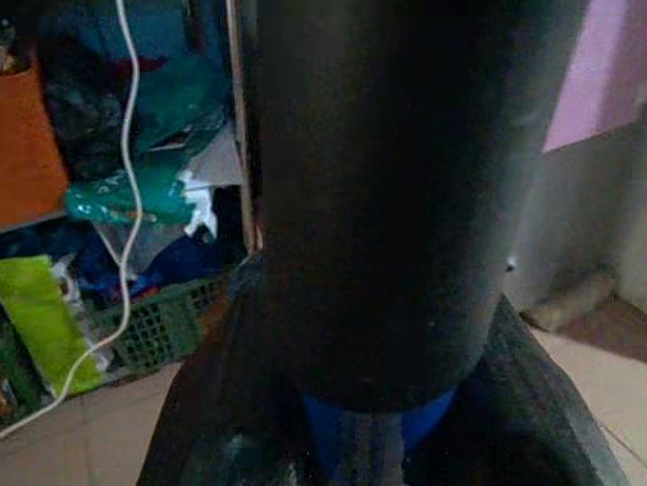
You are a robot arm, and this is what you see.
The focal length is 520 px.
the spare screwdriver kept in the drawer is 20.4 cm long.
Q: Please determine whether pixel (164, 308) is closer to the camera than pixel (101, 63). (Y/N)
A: N
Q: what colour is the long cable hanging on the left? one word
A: white
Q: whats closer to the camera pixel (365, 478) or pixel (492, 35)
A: pixel (492, 35)
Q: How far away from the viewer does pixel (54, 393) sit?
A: about 36.7 inches
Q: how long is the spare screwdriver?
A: 20.4 cm
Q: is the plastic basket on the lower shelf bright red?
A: no, the basket is green.
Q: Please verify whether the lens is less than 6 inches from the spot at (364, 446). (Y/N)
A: Y
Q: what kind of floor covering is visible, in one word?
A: tiles
